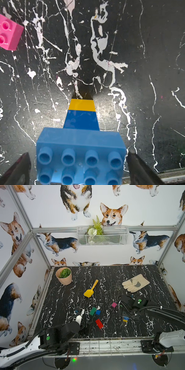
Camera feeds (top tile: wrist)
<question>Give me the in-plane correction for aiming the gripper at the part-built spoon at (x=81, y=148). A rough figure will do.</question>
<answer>left by 0 millimeters, then up by 21 millimeters</answer>
